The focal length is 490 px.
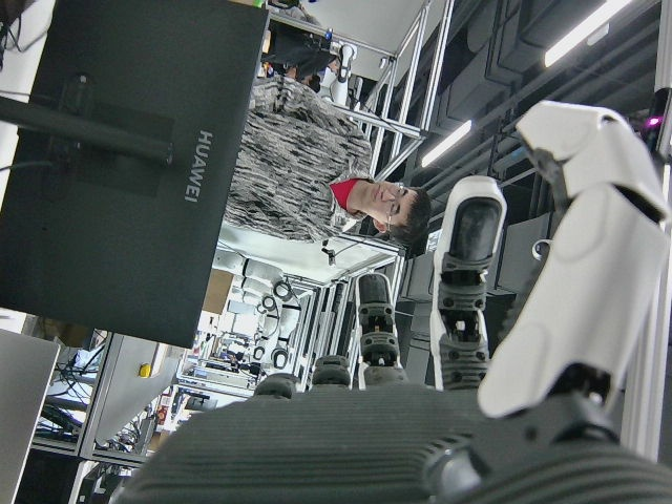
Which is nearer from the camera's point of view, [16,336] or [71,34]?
[71,34]

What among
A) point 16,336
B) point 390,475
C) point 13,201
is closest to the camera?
point 390,475

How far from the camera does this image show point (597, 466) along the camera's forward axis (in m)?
0.082

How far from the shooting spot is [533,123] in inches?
5.78

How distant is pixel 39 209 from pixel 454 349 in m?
0.722

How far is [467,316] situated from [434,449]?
97 mm

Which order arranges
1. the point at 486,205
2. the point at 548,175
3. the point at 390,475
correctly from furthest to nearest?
the point at 486,205 → the point at 548,175 → the point at 390,475

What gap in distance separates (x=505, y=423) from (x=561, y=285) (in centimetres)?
3.3

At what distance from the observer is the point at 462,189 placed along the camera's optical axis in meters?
0.180

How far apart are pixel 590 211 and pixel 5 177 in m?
1.010

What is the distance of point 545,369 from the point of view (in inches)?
3.95

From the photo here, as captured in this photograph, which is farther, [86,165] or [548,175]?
[86,165]

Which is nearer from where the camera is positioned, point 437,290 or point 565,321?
point 565,321

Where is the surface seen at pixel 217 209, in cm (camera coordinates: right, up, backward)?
(-18.0, 7.0, -73.4)

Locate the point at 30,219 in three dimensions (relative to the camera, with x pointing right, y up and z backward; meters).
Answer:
(-0.450, 0.052, -0.713)

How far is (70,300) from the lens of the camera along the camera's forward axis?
2.339 ft

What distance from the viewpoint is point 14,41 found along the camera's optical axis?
2.629ft

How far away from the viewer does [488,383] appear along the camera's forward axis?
0.111 meters

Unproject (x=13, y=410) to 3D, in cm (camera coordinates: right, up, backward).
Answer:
(-51.3, -24.5, -76.6)

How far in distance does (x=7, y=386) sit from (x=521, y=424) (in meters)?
0.899

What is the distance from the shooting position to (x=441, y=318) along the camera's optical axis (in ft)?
0.631

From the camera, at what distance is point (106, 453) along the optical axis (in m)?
2.042

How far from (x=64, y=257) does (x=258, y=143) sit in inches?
48.64
